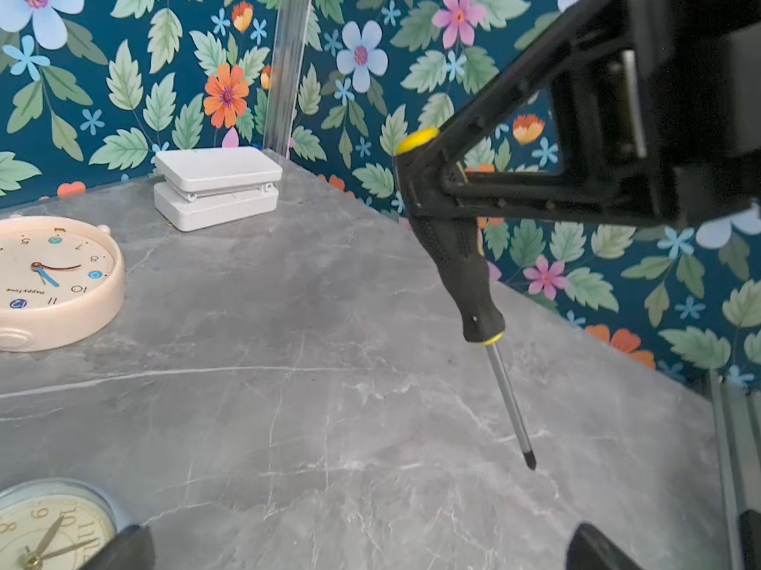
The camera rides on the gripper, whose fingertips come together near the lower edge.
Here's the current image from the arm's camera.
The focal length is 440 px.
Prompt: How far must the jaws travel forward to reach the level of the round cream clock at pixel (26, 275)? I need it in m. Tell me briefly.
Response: 0.260 m or so.

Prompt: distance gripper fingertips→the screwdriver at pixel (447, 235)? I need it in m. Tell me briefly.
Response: I'd put it at 0.099 m.

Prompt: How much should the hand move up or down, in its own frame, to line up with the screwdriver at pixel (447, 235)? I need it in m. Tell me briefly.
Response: Go 0.038 m up.

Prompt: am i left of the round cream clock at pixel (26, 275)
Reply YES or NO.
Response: NO

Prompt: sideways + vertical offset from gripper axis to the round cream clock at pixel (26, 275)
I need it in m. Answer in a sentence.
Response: Move the gripper 0.264 m to the left and 0.051 m down.

